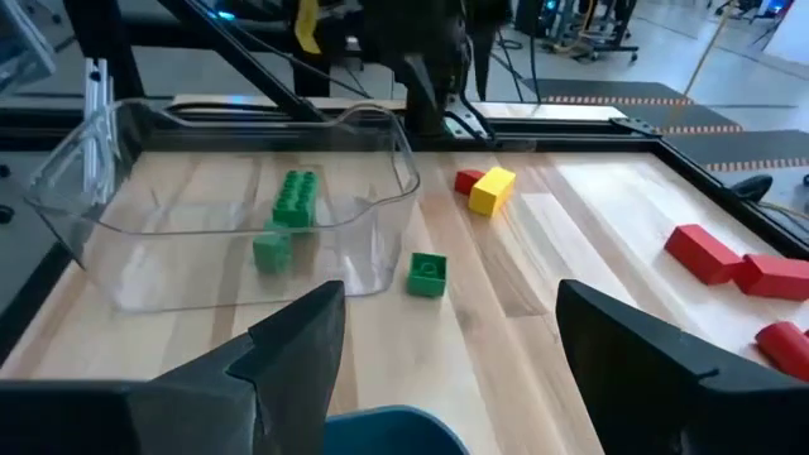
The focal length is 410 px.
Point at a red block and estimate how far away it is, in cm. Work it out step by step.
Pixel: (703, 254)
Edge pixels: (689, 270), (714, 238)
Size in pixels = sqrt((714 - 689)^2 + (270 - 238)^2) = 41 px
Actual size: about 4.1 cm
Depth = focal length * actual size / size in pixels = 410 * 4.1 / 41 = 41.0 cm
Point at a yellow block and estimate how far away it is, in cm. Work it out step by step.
Pixel: (493, 188)
Edge pixels: (480, 179), (502, 201)
Size in pixels = sqrt((502 - 480)^2 + (201 - 179)^2) = 31 px
Actual size: about 3.6 cm
Depth = focal length * actual size / size in pixels = 410 * 3.6 / 31 = 47.6 cm
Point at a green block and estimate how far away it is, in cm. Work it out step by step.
Pixel: (427, 264)
Edge pixels: (424, 295), (430, 254)
Size in pixels = sqrt((430 - 424)^2 + (295 - 254)^2) = 41 px
Actual size: about 3.7 cm
Depth = focal length * actual size / size in pixels = 410 * 3.7 / 41 = 37.0 cm
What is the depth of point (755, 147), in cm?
301.7
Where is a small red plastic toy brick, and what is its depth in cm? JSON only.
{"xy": [781, 341], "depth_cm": 33.1}
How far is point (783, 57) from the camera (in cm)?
452.8
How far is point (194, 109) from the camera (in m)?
0.573
